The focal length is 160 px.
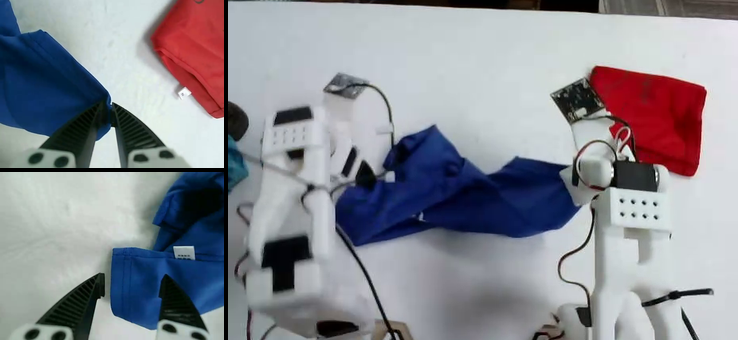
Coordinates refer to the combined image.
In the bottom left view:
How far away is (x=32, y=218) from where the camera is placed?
144 mm

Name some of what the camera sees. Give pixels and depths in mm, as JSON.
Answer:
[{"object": "white tag", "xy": [183, 253], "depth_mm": 125}, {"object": "blue shirt", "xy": [149, 280], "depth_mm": 134}]

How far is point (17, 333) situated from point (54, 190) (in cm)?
11.2

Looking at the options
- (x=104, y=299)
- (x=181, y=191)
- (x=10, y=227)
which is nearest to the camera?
(x=181, y=191)

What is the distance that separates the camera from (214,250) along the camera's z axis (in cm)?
11.8

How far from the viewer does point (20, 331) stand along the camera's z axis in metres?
0.071

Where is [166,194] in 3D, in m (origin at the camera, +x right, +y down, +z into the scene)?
(0.047, -0.053, 0.136)

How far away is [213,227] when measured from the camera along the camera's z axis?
120 millimetres

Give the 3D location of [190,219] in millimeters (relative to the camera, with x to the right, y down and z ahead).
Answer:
(66, -31, 131)

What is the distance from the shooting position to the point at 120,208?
5.51 inches

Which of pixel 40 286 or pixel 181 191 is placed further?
pixel 40 286

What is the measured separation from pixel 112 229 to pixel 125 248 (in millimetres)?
22

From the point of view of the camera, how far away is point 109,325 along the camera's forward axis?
188 mm

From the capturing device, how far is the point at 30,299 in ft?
0.571

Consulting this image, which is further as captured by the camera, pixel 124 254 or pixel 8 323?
pixel 8 323

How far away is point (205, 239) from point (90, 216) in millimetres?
97

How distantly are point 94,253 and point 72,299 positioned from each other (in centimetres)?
6.4

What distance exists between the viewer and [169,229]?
136 mm
